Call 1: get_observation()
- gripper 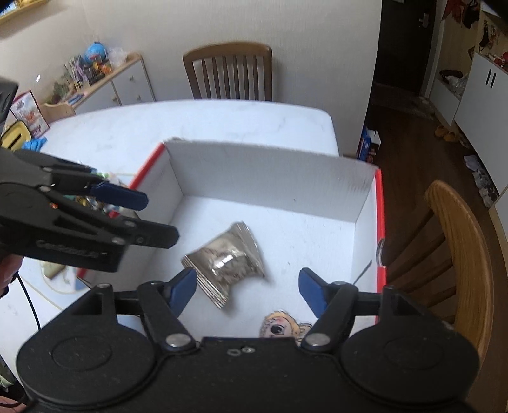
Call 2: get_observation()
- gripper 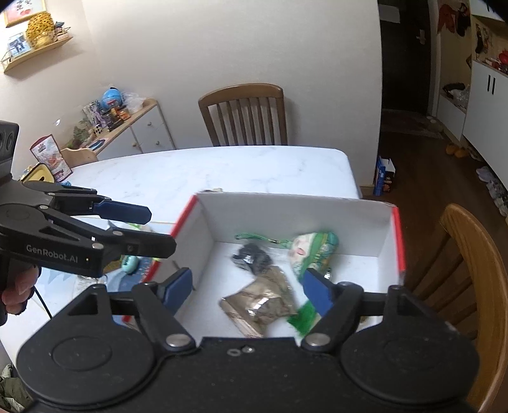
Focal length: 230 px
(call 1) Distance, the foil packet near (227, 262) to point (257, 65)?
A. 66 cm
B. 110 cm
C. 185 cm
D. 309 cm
B. 110 cm
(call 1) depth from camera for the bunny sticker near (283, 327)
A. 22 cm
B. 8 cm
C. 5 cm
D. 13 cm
A. 22 cm
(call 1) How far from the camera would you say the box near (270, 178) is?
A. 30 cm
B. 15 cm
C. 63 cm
A. 30 cm
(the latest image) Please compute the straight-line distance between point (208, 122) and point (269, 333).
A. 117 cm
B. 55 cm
A. 117 cm
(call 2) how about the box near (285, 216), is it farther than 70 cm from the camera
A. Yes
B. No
B. No
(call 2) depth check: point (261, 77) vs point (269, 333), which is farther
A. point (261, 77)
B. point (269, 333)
A. point (261, 77)
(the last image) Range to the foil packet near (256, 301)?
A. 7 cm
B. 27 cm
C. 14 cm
B. 27 cm
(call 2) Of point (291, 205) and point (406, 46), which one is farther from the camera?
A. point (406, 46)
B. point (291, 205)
A. point (406, 46)
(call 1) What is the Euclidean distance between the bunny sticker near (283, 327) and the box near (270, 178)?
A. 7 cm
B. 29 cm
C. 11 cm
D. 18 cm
D. 18 cm
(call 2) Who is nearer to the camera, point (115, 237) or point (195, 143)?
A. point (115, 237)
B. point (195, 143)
A. point (115, 237)
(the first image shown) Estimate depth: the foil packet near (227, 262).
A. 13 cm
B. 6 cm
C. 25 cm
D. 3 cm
C. 25 cm
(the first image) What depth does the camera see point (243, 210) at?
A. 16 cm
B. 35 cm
B. 35 cm
